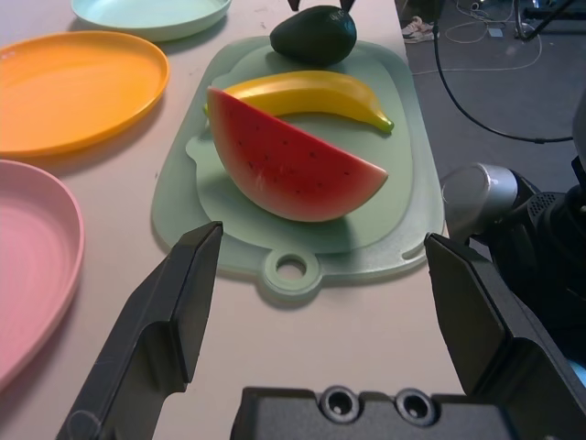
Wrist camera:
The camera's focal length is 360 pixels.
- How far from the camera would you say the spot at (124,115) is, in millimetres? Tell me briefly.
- About 334 mm.
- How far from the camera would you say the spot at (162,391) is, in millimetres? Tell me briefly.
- About 87 mm.
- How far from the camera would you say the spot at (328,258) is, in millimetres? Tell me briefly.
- About 244 mm.
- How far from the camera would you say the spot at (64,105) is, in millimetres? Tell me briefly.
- About 343 mm.
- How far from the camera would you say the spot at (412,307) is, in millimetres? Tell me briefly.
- About 221 mm.
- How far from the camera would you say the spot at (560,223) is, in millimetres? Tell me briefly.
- About 370 mm.
